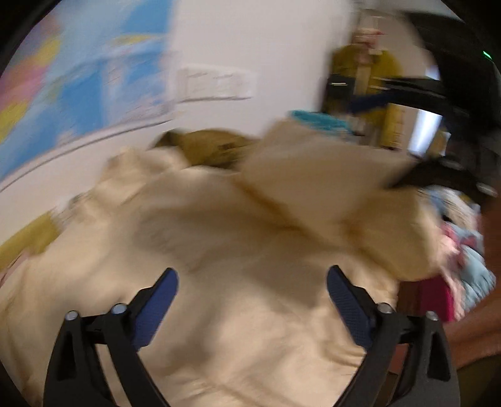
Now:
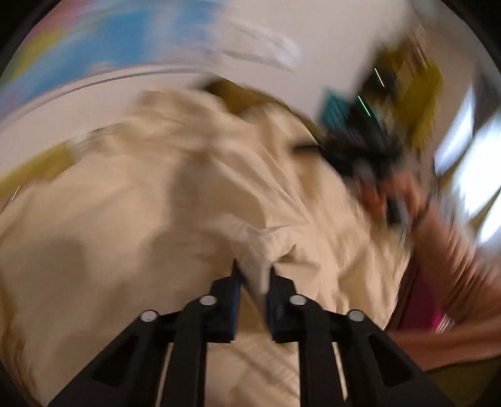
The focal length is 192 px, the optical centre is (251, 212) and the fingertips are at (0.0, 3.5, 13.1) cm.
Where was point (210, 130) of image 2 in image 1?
[174, 187]
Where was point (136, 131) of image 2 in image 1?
[109, 195]
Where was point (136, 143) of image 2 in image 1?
[111, 209]
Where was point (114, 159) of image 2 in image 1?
[95, 227]
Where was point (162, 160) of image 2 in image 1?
[136, 223]
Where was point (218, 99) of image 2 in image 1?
[178, 154]
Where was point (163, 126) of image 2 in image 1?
[133, 189]
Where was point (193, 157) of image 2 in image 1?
[165, 215]
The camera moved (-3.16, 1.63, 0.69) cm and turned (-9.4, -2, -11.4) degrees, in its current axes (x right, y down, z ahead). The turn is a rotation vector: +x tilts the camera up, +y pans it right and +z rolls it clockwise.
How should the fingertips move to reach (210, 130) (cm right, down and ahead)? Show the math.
In image 1: (174, 187)
Lens distortion: small
Corrected for the turn = (174, 187) rotated by (9.4, 2, 11.4) degrees = (188, 140)
Parallax in x = 188 - 210 = -22 px
Pixels from centre = 188 - 251 = -63 px
Depth = (focal length × move right - pixels from centre × move ahead) / parallax = (192 × (-3.16) - (-63) × 0.69) / (-22) = (-606.72 - (-43.47)) / (-22) = -563.25 / (-22) = 25.6 cm
Right of the camera ≈ -5.9 cm
Down from the camera ≈ -11.9 cm
Offset = (right, down, depth) - fingertips = (-5.9, -11.9, 25.6) - (0.0, 3.5, 13.1) = (-5.9, -15.4, 12.5) cm
Between the fingers? no
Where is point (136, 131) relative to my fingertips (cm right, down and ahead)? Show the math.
In image 1: (109, 195)
Lens distortion: too large to triangulate
Depth by eye ≈ 23.2 cm
Right of the camera ≈ -17.3 cm
Down from the camera ≈ -12.2 cm
Offset = (right, down, depth) - fingertips = (-17.3, -12.2, 23.2) - (0.0, 3.5, 13.1) = (-17.3, -15.7, 10.1) cm
Between the fingers? no
